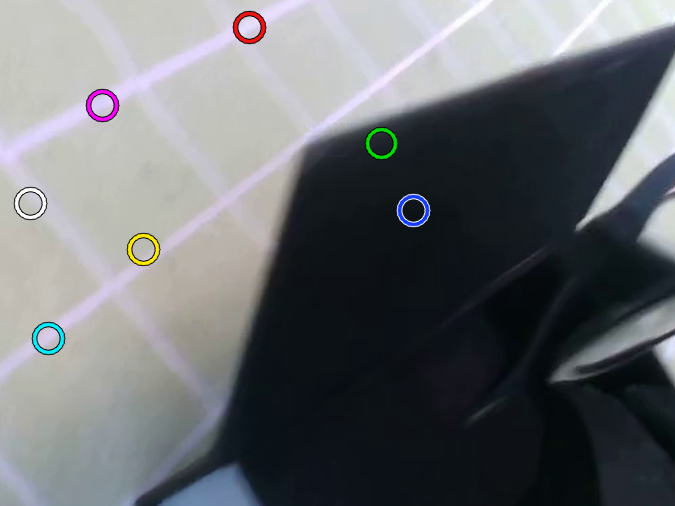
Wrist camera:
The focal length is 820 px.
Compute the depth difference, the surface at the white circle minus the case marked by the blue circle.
Relative to the camera, the surface at the white circle is deeper than the case marked by the blue circle by 3.1 centimetres.
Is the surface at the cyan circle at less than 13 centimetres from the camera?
nope
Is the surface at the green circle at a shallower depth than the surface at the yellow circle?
yep
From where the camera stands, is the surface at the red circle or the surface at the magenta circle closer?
Between the surface at the red circle and the surface at the magenta circle, the one more in the foreground is the surface at the magenta circle.
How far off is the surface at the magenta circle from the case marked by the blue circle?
The distance of the case marked by the blue circle from the surface at the magenta circle is about 9.9 centimetres.
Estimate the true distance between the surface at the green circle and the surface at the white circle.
In the real scene, the surface at the green circle and the surface at the white circle are separated by 9.6 centimetres, point to point.
